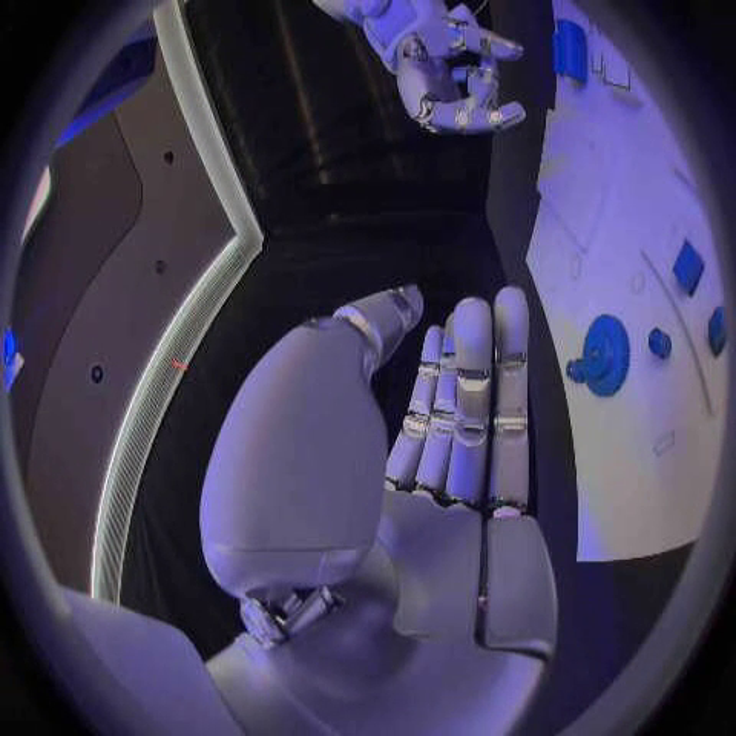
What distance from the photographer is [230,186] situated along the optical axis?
4.990 feet
